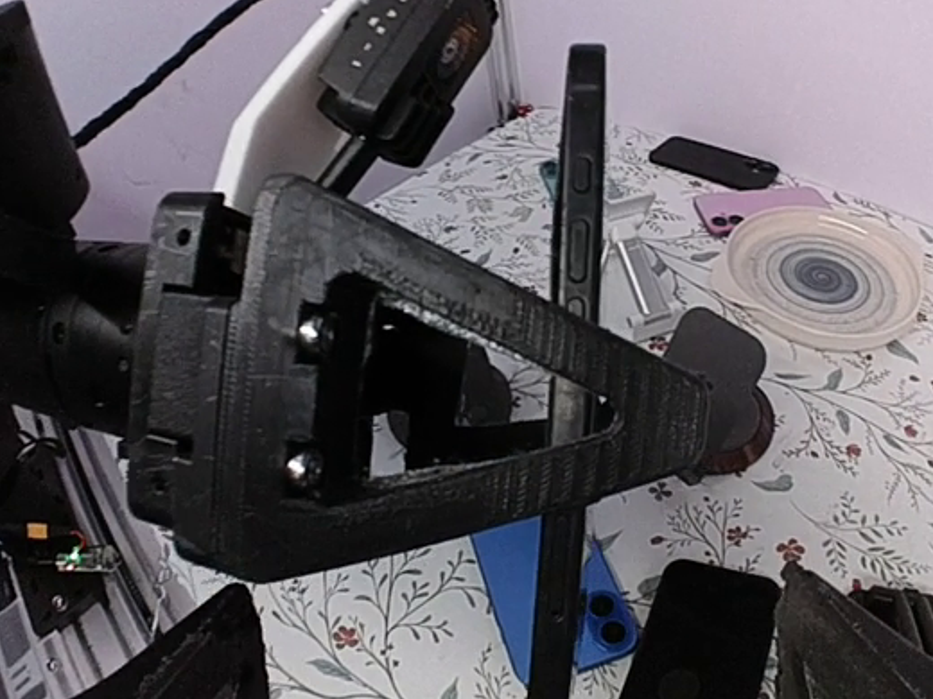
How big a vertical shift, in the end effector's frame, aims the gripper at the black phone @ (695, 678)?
down 20.4 centimeters
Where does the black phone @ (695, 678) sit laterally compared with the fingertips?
right 9.5 centimeters
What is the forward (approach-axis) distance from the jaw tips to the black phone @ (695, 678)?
9.9 centimeters
